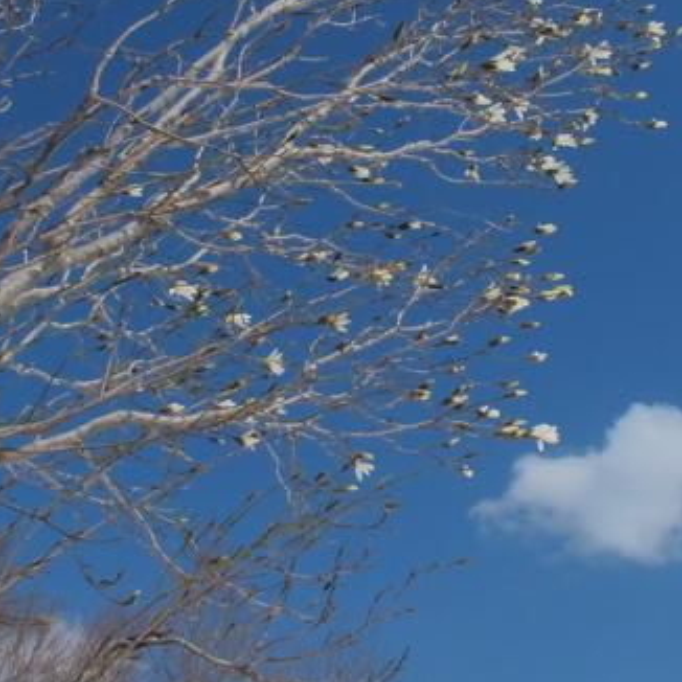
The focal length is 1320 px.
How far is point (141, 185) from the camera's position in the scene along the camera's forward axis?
3188 mm

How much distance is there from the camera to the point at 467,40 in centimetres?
361

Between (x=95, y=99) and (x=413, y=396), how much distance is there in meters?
1.10

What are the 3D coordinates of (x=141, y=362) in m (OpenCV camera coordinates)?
(-0.46, 0.05, 3.08)

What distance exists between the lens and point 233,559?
2890mm

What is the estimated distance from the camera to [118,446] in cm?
295

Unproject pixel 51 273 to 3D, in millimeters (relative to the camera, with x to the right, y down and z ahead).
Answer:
(-667, -158, 3048)

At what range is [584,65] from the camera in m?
3.80

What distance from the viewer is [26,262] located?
118 inches

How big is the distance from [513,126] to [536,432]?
911 millimetres

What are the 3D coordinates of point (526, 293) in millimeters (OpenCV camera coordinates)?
(484, -125, 3446)

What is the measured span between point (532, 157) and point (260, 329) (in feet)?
3.56

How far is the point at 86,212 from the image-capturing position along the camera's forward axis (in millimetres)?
2987

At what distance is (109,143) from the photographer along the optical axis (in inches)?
117

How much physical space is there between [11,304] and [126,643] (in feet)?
2.64

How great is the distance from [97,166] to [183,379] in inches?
21.1

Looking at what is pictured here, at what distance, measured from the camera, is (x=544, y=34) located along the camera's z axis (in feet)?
11.9

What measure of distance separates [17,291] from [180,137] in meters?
0.51
